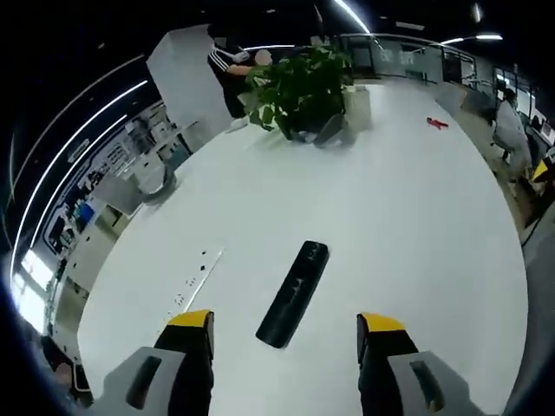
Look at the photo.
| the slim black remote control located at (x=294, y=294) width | 4.0 cm. |
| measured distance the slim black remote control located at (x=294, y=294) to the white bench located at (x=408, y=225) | 19.9 cm. |
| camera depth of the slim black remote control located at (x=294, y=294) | 21.8 cm. |
